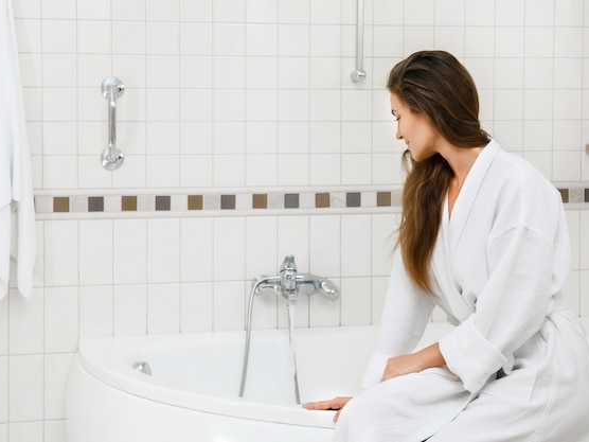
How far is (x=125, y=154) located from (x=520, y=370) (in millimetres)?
1554

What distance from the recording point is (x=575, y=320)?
7.24 feet

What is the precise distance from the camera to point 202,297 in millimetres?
3231

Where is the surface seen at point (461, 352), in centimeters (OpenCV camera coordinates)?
(36, 29, 210)

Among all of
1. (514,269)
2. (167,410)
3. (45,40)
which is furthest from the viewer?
(45,40)

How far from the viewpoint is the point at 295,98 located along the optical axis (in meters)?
3.24

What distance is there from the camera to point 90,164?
10.2ft

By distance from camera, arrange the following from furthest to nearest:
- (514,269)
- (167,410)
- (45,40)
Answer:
(45,40) → (167,410) → (514,269)

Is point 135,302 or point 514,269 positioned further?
point 135,302

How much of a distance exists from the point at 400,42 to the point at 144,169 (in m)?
0.97

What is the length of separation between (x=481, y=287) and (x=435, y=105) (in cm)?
42

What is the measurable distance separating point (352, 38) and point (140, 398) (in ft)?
4.70

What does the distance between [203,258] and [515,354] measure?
132 centimetres

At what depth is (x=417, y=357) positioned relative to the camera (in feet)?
7.29

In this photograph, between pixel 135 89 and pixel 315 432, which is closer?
pixel 315 432

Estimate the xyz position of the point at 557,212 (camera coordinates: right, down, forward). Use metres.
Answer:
(0.57, -0.02, 2.11)

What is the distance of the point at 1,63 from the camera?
117 inches

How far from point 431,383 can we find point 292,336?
3.63 ft

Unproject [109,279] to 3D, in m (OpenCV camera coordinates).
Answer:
(-0.61, 0.19, 3.16)

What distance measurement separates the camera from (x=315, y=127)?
3.26 metres

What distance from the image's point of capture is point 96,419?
8.79 ft

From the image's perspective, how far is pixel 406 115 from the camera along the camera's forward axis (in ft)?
7.39
